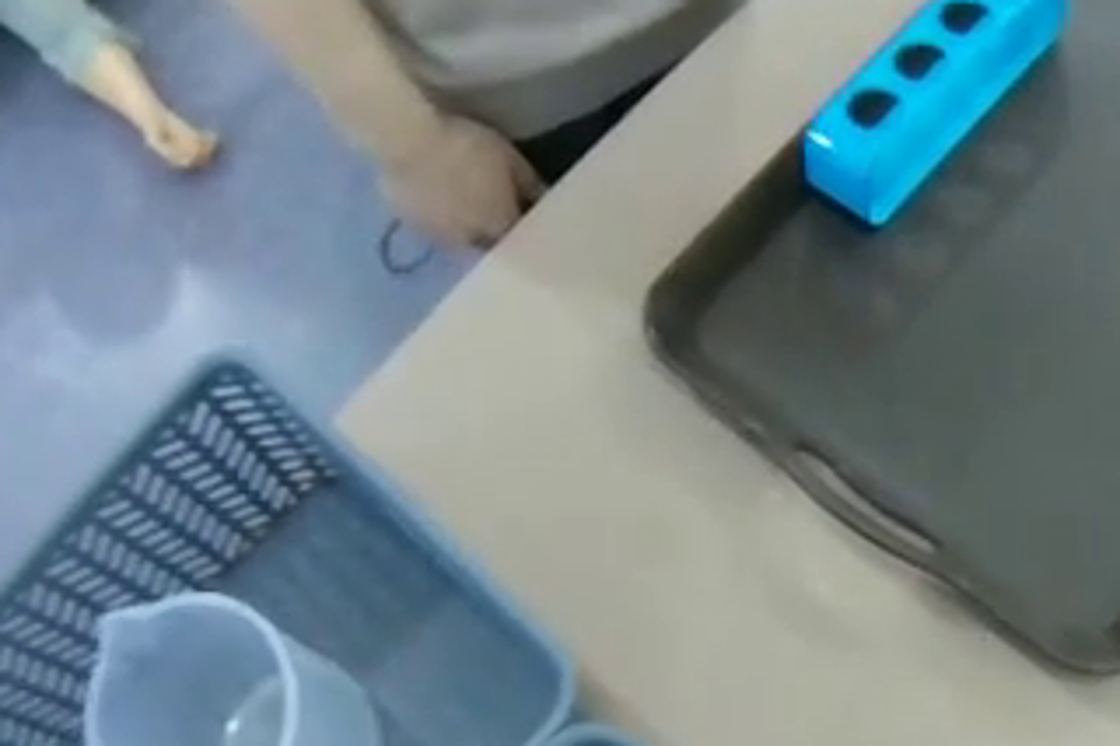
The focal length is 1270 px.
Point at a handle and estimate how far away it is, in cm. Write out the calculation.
Pixel: (890, 534)
Edge pixels: (785, 456), (937, 568)
Size in pixels = √((937 − 785)² + (568 − 456)²) = 189 px
Physical size ≈ 8.4 cm
Distance from the camera = focal length × physical size / size in pixels = 1270 × 8.4 / 189 = 56.4 cm
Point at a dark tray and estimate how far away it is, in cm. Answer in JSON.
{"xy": [1037, 387], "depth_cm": 59.5}
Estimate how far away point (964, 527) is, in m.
0.579
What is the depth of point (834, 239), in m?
0.630
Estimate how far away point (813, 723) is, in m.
0.564
